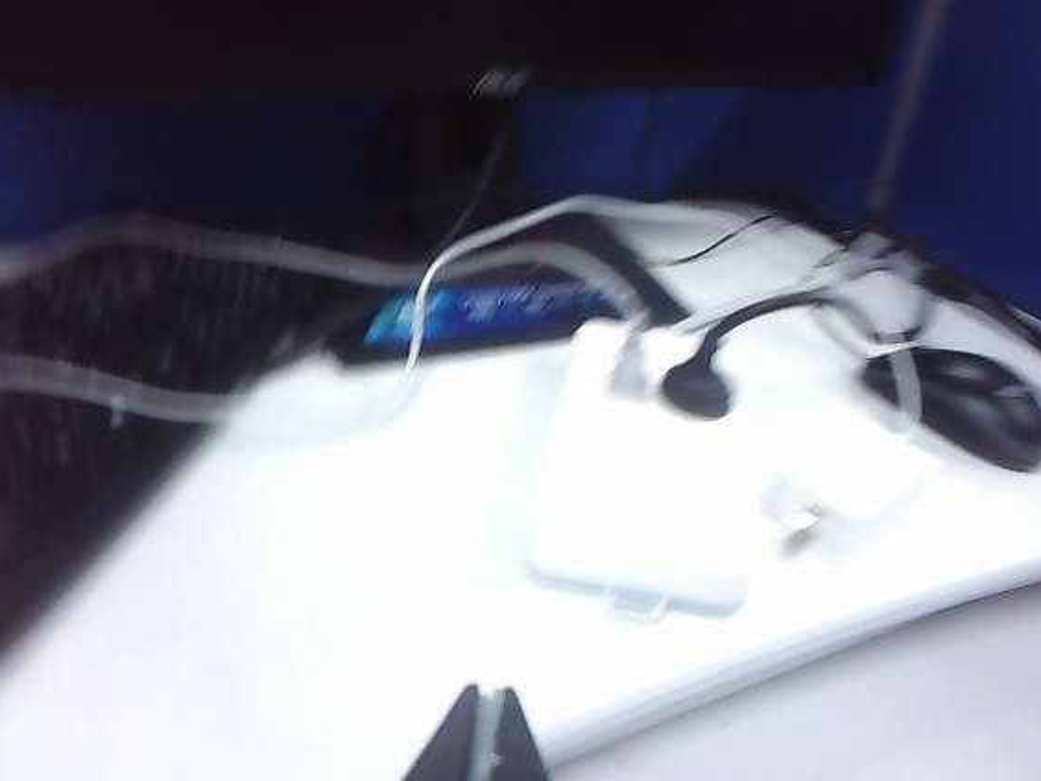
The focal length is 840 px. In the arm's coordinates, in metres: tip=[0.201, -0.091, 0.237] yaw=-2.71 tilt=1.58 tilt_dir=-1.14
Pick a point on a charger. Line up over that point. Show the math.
Charger: at (855, 480)
Spot straight below the gripper: below the image
Error right in the image ≈ 0.144 m
Error up in the image ≈ 0.240 m
Image right, in the arm's axes = (cos(yaw), sin(yaw)) = (cos(-2.71), sin(-2.71)) = (-0.908, -0.418)
Image up, in the arm's axes = (-sin(yaw), cos(yaw)) = (0.418, -0.908)
Move = error right * image right + error up * image up = 0.144 * (-0.908, -0.418) + 0.240 * (0.418, -0.908) = (-0.030, -0.278) m
Target = tip + move = (0.201, -0.091) + (-0.030, -0.278) = (0.171, -0.369) m
Distance to move = sqrt((-0.030)^2 + (-0.278)^2) = 0.280 m
Already lined up (within 0.02 m)? 0.280 >= 0.02, so no
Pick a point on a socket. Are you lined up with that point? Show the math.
Socket: at (639, 492)
Spot straight below the gripper: below the image
Error right in the image ≈ 0.045 m
Error up in the image ≈ 0.217 m
Image right, in the arm's axes = (cos(yaw), sin(yaw)) = (cos(-2.71), sin(-2.71)) = (-0.908, -0.418)
Image up, in the arm's axes = (-sin(yaw), cos(yaw)) = (0.418, -0.908)
Move = error right * image right + error up * image up = 0.045 * (-0.908, -0.418) + 0.217 * (0.418, -0.908) = (0.050, -0.216) m
Target = tip + move = (0.201, -0.091) + (0.050, -0.216) = (0.251, -0.307) m
Distance to move = sqrt(0.050^2 + (-0.216)^2) = 0.222 m
Lined up (within 0.02 m)? 0.222 >= 0.02, so no
